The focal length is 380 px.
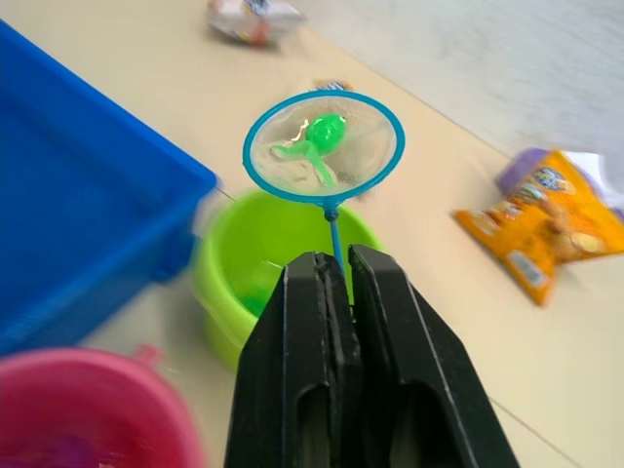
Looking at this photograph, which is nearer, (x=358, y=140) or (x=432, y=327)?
(x=432, y=327)

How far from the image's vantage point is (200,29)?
49.0 cm

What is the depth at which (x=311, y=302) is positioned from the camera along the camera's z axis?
6.7 centimetres

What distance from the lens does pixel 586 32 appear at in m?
0.495

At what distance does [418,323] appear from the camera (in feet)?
0.211

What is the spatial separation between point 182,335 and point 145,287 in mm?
40

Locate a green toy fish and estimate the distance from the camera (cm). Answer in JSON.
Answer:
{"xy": [322, 131], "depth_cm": 18.8}

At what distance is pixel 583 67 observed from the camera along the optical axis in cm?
51.8

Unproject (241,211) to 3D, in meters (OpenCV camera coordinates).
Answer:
(-0.041, -0.012, 0.223)

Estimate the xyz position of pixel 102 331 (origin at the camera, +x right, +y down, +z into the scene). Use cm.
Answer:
(-12.4, 5.9, 22.3)

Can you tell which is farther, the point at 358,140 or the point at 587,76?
the point at 587,76

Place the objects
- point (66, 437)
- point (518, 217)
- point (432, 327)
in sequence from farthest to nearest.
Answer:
1. point (518, 217)
2. point (66, 437)
3. point (432, 327)

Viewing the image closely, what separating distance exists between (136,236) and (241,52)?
14.71 inches

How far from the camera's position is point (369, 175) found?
0.560 feet

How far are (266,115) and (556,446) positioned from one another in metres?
0.325

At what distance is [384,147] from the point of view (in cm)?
17.5

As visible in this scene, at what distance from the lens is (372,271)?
74 mm

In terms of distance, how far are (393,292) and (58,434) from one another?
185 millimetres
